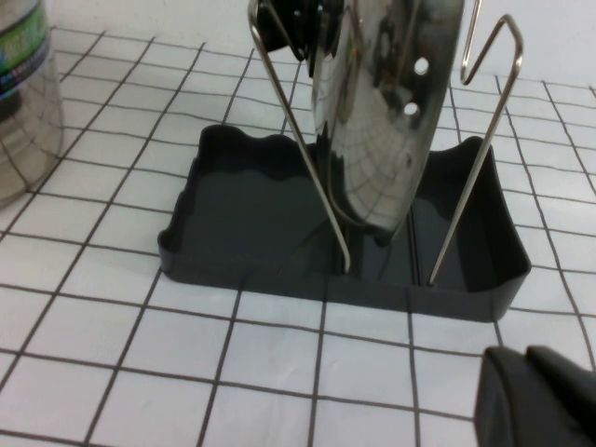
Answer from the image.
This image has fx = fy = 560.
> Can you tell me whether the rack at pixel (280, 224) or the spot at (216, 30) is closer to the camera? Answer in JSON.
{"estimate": "rack at pixel (280, 224)"}
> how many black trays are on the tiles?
there's one black tray.
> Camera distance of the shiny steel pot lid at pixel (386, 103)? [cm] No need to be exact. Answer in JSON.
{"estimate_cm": 22}
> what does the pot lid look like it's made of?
shiny metal
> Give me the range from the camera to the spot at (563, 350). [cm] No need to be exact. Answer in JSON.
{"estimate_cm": 32}
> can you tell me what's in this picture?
a shiny pot lid stands upright in a wire holder with a black tray base on a white tiled surface, with part of a container at the left edge.
